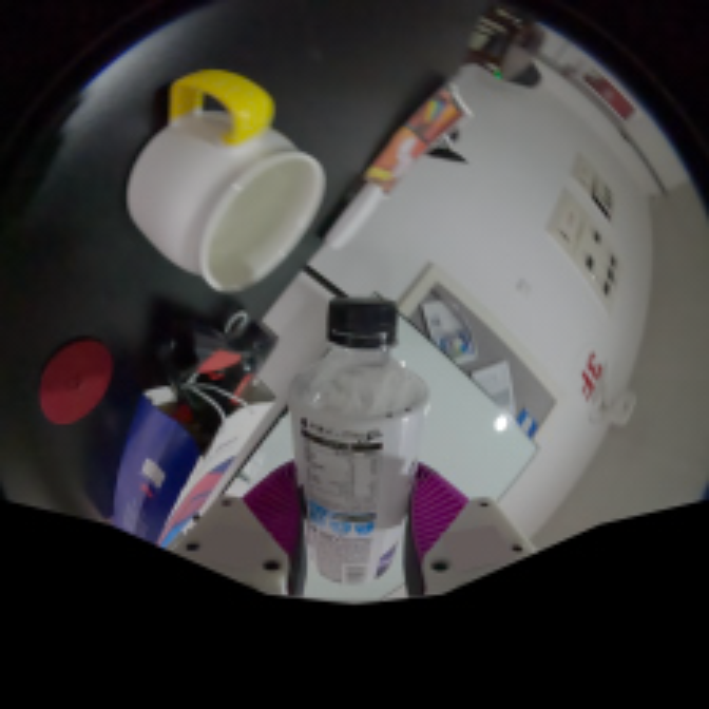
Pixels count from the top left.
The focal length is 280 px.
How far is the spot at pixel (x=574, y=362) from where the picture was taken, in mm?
1219 millimetres

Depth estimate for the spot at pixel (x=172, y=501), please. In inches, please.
10.5 inches

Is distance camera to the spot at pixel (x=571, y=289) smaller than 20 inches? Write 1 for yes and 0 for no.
0

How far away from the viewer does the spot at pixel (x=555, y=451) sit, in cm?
124.5 centimetres

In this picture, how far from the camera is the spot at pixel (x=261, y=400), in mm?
473 millimetres

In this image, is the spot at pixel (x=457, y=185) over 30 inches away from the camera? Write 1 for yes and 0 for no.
1

